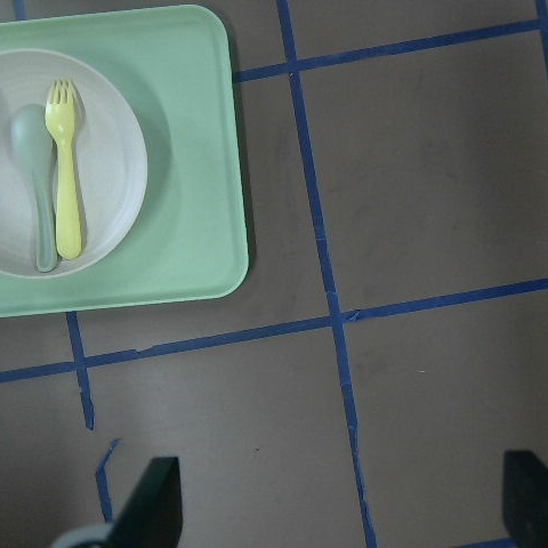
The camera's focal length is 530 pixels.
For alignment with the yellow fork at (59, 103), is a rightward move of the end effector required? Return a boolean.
False

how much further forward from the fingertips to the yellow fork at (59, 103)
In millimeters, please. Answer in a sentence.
The fingertips would come level with the yellow fork at (59, 103) after a forward move of 335 mm.

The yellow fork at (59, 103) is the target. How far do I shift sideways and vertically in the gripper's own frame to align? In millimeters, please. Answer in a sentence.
The in-plane displacement from the gripper axis to the yellow fork at (59, 103) amounts to 231 mm left and 179 mm up.

